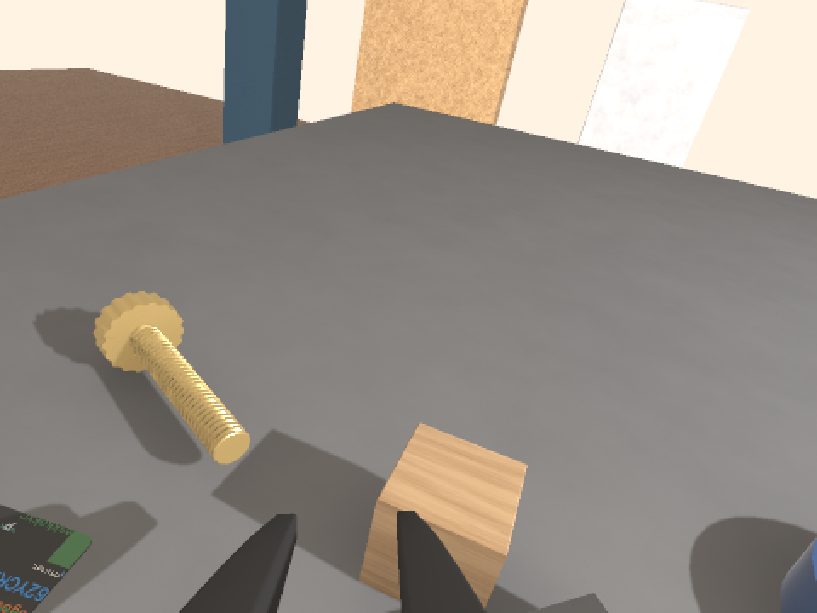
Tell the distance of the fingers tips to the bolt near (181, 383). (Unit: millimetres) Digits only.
116
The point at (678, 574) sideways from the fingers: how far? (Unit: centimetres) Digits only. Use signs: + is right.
12.8
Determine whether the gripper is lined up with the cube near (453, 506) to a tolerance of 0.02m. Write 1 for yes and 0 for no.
0
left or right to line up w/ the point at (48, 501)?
left
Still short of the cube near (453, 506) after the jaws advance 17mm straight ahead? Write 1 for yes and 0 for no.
1
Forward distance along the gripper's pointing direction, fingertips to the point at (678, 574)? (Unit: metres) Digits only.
0.066
